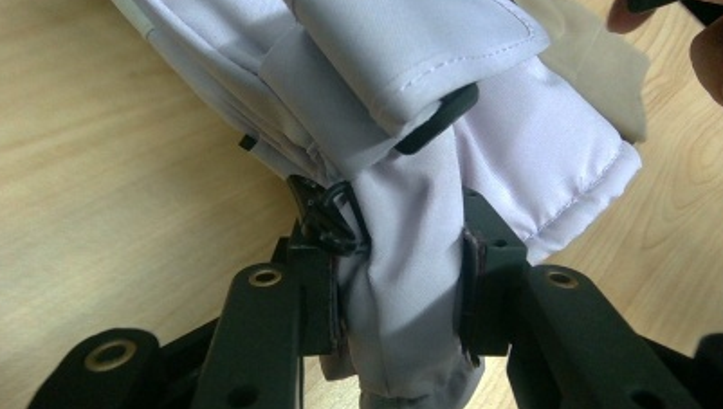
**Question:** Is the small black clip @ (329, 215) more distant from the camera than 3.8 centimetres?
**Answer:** Yes

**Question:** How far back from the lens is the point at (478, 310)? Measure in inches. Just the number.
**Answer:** 3.1

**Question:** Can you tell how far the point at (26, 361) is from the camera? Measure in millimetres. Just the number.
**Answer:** 124

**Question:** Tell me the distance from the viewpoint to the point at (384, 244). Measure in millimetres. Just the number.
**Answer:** 80

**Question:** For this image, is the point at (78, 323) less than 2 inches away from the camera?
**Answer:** No

